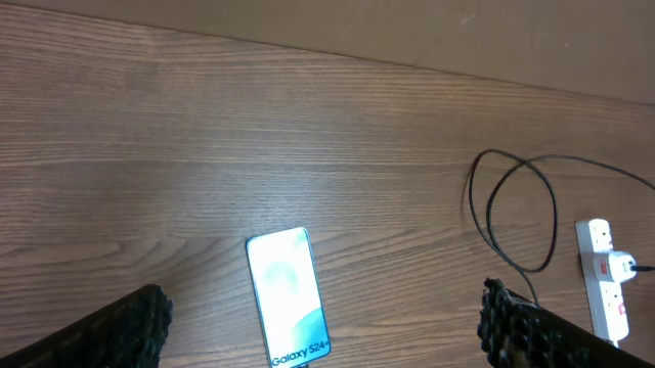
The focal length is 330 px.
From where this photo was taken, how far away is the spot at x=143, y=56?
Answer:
39.0 cm.
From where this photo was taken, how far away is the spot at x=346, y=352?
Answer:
42.1 cm.
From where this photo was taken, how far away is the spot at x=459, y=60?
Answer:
52.6 cm.
